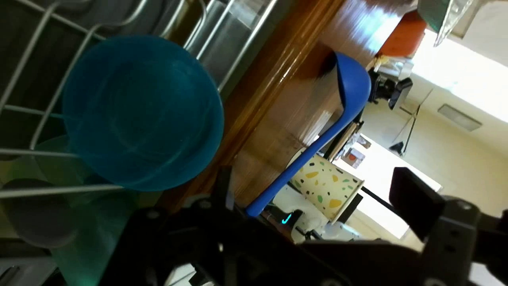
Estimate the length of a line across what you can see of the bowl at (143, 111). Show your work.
Actual span ≈ 12.2 cm
Opposite edges: (81, 57), (203, 169)
Span in the image = √((203 - 81)² + (169 - 57)²) = 166 px
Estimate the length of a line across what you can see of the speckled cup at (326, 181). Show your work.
Actual span ≈ 6.9 cm
Opposite edges: (311, 202), (338, 167)
Span in the image = √((338 - 311)² + (202 - 167)²) = 44 px
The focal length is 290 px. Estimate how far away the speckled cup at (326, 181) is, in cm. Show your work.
Distance = focal length × actual span / span in the image = 290 × 6.9 / 44 = 45.5 cm
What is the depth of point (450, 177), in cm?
366.7
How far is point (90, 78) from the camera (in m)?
0.23
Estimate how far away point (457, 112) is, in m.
3.44
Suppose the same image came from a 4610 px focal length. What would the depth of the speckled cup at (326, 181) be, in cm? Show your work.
Distance = focal length × actual span / span in the image = 4610 × 6.9 / 44 = 722.9 cm
